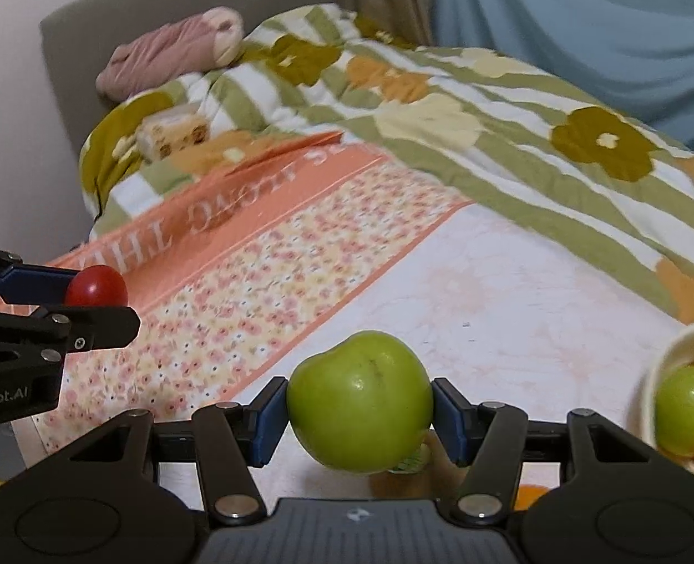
Q1. Less than 200 cm between the lens and point column 257, row 82? (yes/no)
A1. Yes

Q2. distance from camera to point column 138, row 96? A rough figure will do.
A2. I'd say 82 cm.

Q3. How far apart are point column 571, row 53 and point column 257, row 82 in real space, point to point? A rough figure will do.
A3. Roughly 106 cm in a straight line.

Q4. What's the z-distance of point column 66, row 35 from the camera? A rough figure will do.
A4. The depth is 77 cm.

Q5. Would you say point column 430, row 52 is behind point column 272, row 140, depth-wise, from the camera's view? (yes/no)
A5. Yes

Q6. Which of the two, point column 571, row 53 or point column 381, row 296, is further from the camera?
A6. Probably point column 571, row 53.

